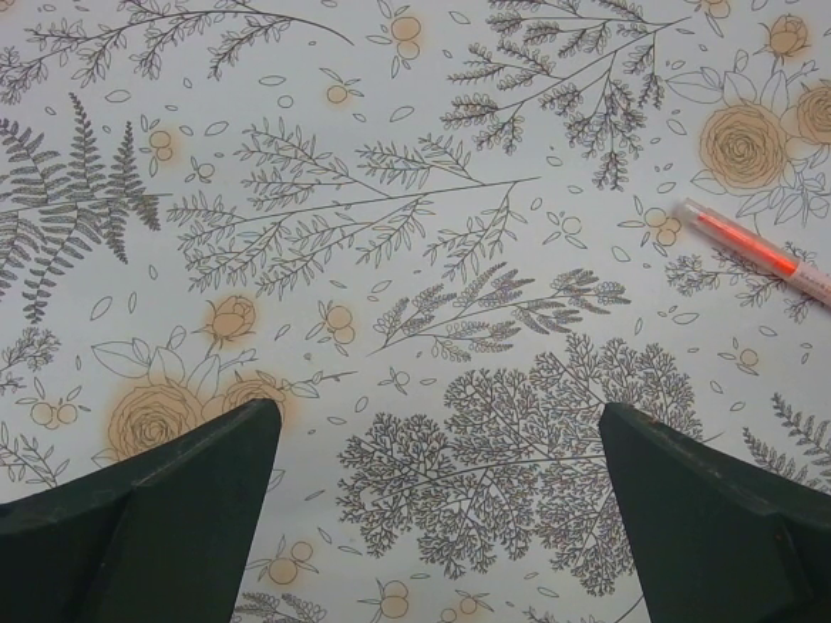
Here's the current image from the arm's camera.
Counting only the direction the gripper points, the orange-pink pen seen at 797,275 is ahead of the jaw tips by 4 inches.
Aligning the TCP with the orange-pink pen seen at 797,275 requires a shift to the right.
